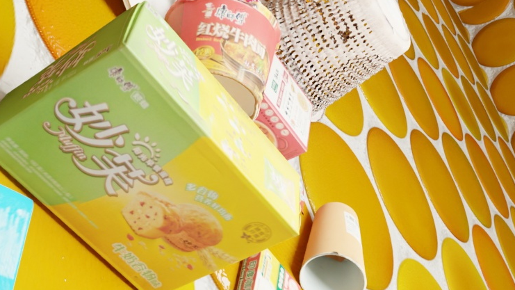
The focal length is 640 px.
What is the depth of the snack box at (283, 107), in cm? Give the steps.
Endpoints: (275, 57), (290, 158)
Actual span ≈ 14.3 cm
Span in the image = sqrt((290 - 275)^2 + (158 - 57)^2) = 102 px
Depth = focal length * actual span / span in the image = 640 * 14.3 / 102 = 89.7 cm
